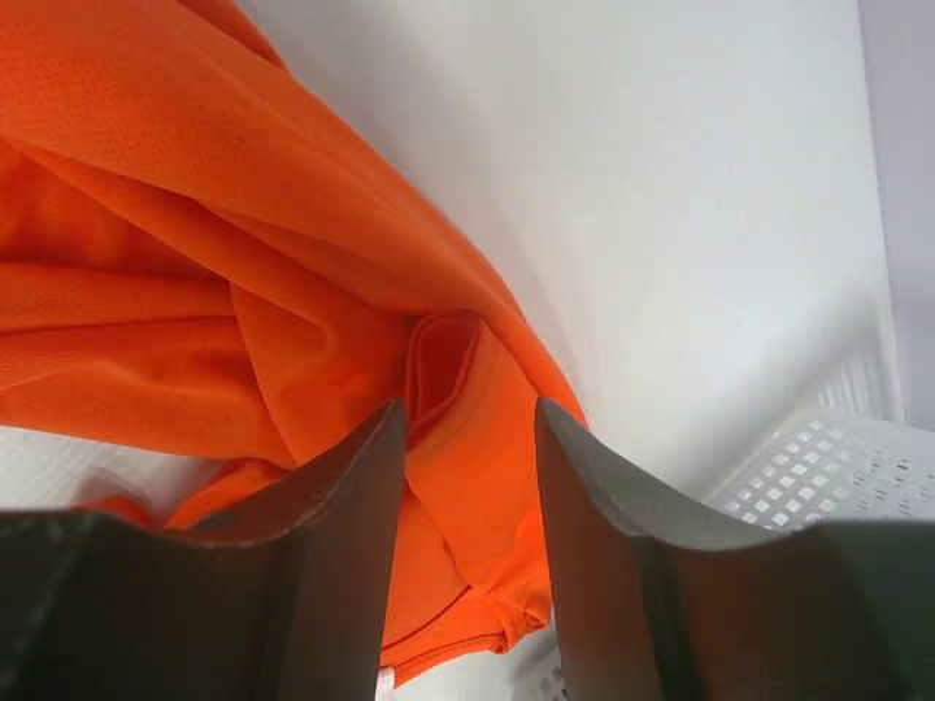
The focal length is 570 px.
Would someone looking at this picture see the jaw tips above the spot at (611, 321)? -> No
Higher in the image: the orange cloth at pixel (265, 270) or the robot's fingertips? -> The orange cloth at pixel (265, 270)
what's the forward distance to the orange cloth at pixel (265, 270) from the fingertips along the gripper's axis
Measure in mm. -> 36 mm
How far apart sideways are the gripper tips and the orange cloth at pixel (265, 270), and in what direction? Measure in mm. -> Left 55 mm
